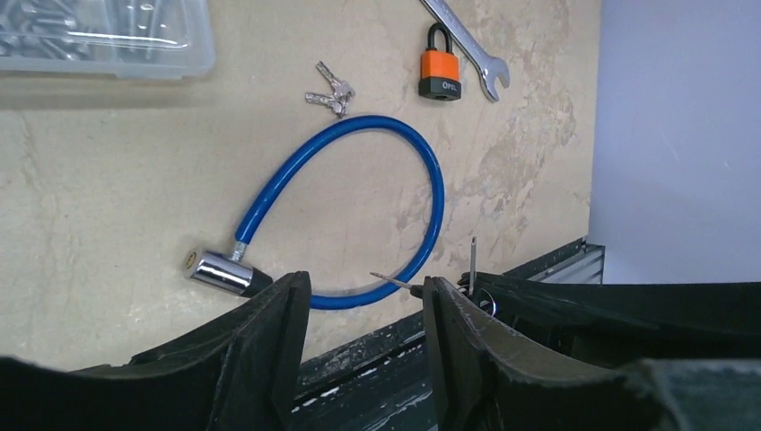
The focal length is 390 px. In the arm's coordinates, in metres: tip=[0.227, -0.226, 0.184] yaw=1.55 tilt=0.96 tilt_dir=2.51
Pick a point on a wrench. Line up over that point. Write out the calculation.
Wrench: at (467, 40)
Where the gripper would land: (222, 231)
Offset right in the image ≈ 0.253 m
Offset up in the image ≈ 0.187 m
Image right, in the arm's axes = (cos(yaw), sin(yaw)) = (cos(1.55), sin(1.55)) = (0.021, 1.000)
Image up, in the arm's axes = (-sin(yaw), cos(yaw)) = (-1.000, 0.021)
Move = offset right × image right + offset up × image up = 0.253 × (0.021, 1.000) + 0.187 × (-1.000, 0.021) = (-0.182, 0.257) m
New position = tip + move = (0.227, -0.226) + (-0.182, 0.257) = (0.045, 0.031) m
Length of the move = √((-0.182)² + 0.257²) = 0.315 m
Lined up already (within 0.02 m)? 0.315 ≥ 0.02, so no
